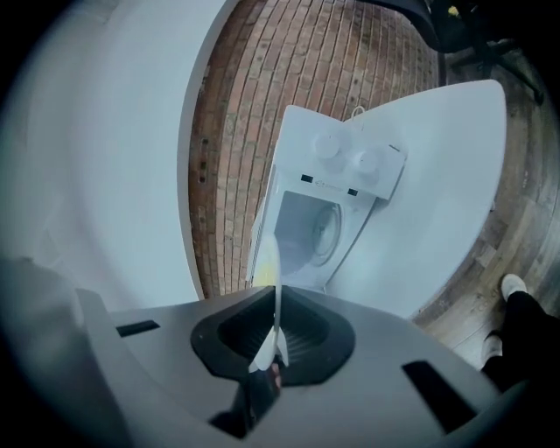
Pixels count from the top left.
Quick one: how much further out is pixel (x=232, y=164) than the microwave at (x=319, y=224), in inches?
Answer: That's about 4.7 in.
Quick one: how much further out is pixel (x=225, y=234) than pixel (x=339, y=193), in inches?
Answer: That's about 21.1 in.
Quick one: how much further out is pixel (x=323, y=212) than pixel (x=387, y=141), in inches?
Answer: That's about 8.9 in.
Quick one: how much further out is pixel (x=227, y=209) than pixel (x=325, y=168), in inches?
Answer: That's about 19.6 in.
